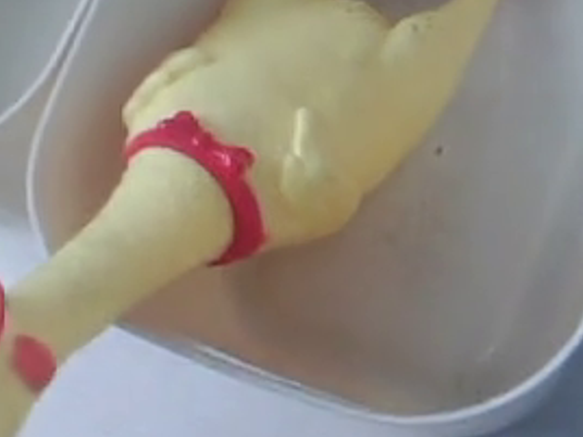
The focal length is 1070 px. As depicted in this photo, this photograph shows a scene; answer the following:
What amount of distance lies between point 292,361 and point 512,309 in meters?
0.091

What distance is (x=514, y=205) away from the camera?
16.96 inches

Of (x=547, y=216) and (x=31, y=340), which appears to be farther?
(x=547, y=216)

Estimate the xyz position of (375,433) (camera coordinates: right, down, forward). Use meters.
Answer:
(0.033, 0.086, 0.424)

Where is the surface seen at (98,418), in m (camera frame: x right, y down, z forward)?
(-0.081, 0.085, 0.453)

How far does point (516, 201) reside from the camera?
431 mm

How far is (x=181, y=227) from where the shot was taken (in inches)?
12.67

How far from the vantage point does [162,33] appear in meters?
0.382

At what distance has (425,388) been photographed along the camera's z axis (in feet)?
1.378

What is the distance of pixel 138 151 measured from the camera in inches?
13.19

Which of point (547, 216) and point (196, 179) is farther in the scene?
point (547, 216)

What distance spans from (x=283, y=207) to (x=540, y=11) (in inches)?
6.71

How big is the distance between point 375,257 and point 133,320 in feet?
0.473

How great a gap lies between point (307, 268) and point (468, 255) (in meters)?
0.067

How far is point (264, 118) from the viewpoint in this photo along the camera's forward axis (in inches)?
13.73

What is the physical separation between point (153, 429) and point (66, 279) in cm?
16.6

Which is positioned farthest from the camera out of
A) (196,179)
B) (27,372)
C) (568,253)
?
(568,253)

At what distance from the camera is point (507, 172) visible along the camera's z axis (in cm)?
43.5

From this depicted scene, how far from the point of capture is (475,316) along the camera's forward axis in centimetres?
42.2

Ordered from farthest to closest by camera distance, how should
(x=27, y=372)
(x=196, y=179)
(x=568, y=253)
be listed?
(x=568, y=253), (x=196, y=179), (x=27, y=372)

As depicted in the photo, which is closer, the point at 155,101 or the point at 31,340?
the point at 31,340

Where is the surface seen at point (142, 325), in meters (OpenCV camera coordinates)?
(-0.045, 0.032, 0.322)

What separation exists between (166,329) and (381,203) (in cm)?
14.0
